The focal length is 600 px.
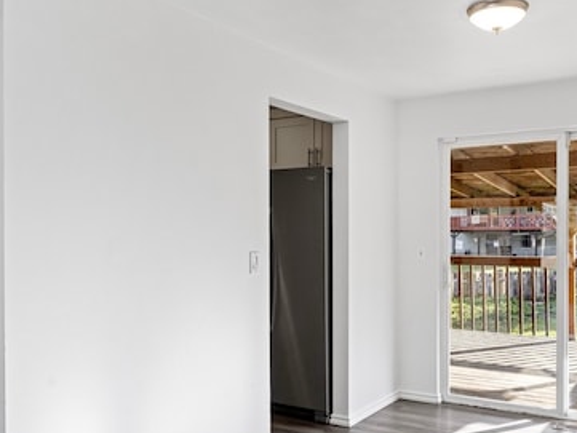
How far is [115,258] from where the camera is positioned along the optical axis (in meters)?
2.69

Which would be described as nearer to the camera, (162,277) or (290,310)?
(162,277)

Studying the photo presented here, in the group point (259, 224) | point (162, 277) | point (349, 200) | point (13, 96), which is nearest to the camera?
point (13, 96)

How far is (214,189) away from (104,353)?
1036 millimetres

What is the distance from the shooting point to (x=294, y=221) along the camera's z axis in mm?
4620

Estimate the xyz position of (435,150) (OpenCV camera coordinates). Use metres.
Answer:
(1.22, -0.54, 4.93)

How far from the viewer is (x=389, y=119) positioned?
500 cm

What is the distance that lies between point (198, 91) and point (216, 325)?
48.0 inches

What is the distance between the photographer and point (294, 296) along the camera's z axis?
461 centimetres

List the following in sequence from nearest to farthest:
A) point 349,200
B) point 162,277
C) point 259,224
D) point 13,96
point 13,96, point 162,277, point 259,224, point 349,200

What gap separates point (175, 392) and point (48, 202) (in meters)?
1.11

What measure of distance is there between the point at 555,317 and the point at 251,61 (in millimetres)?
2945

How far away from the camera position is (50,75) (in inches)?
96.5

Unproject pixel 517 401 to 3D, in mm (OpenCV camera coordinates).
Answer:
(1791, 1452, 4574)

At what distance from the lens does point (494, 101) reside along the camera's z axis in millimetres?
4619

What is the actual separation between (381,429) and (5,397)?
2.75 m

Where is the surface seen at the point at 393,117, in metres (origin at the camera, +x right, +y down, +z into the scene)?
(0.90, -0.84, 5.08)

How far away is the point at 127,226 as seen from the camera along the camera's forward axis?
274 centimetres

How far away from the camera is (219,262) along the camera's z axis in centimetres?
325

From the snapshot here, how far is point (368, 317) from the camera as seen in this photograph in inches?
182

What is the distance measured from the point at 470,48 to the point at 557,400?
8.86ft

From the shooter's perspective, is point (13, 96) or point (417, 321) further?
point (417, 321)

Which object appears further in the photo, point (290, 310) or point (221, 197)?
point (290, 310)
